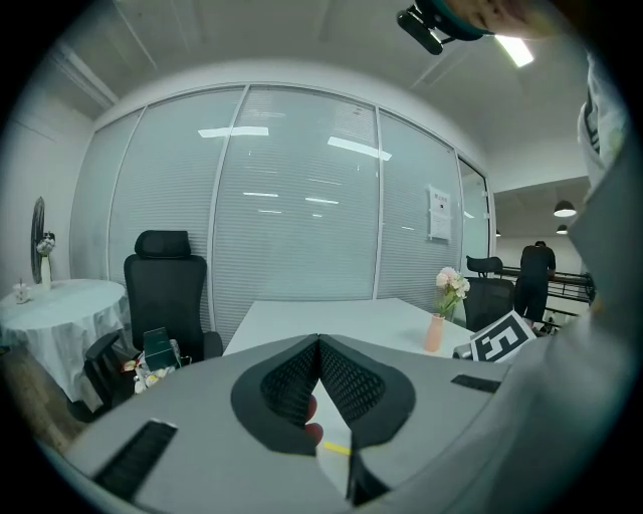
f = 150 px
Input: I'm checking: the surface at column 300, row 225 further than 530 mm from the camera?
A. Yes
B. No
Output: A
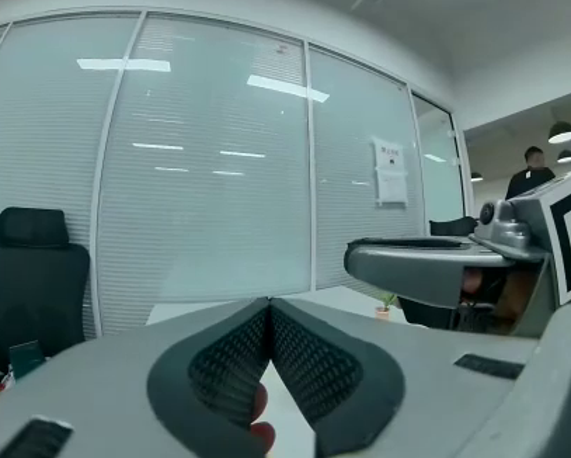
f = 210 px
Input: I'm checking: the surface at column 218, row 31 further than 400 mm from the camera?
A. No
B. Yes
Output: B
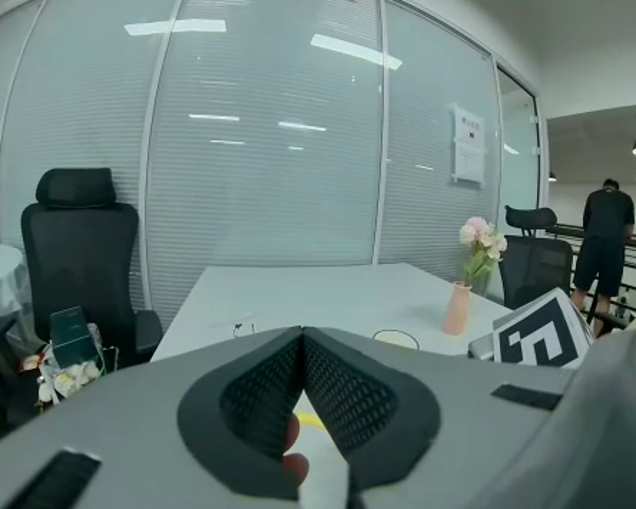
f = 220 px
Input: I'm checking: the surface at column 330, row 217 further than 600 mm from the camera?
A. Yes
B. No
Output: A
